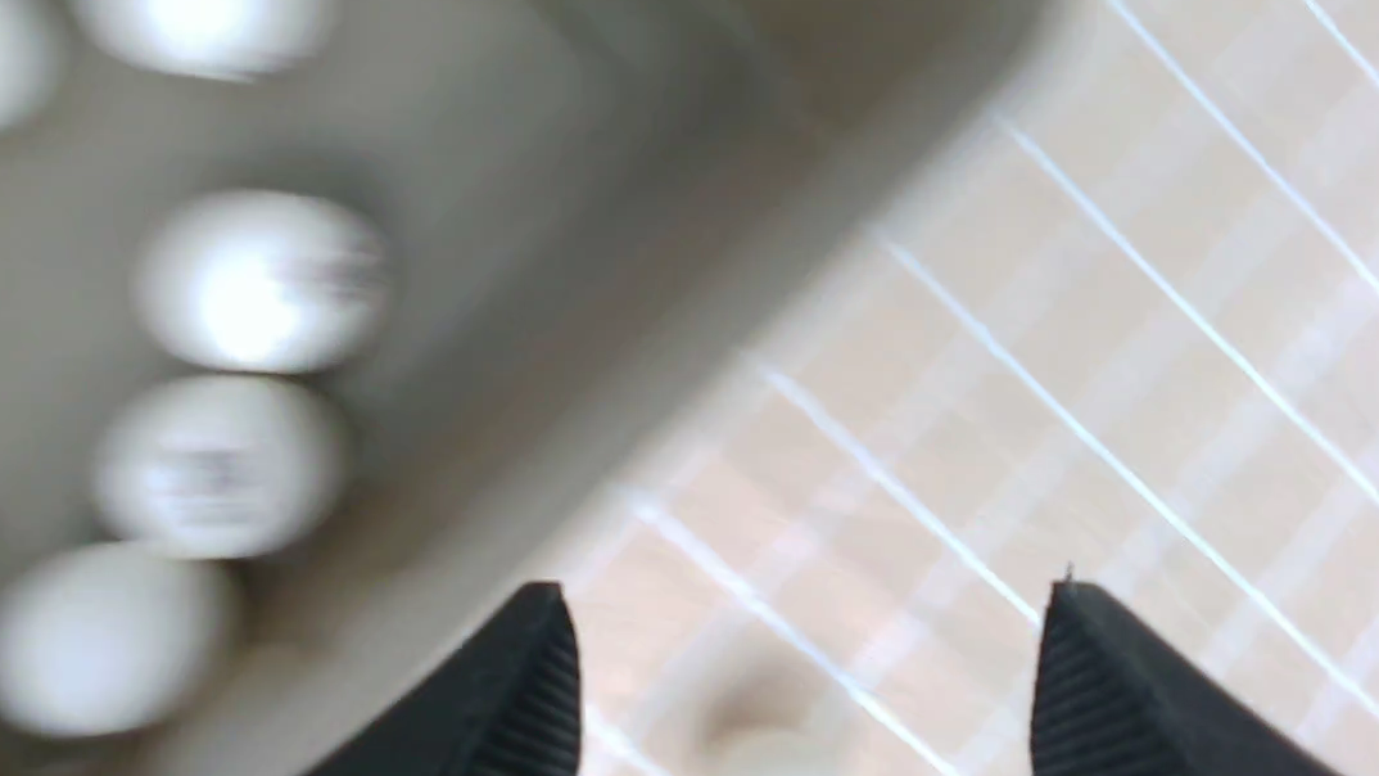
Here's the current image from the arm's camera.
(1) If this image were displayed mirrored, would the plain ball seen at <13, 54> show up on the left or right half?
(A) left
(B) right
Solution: B
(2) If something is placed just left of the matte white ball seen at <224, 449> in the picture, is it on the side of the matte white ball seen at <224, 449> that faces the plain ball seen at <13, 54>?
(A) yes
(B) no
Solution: A
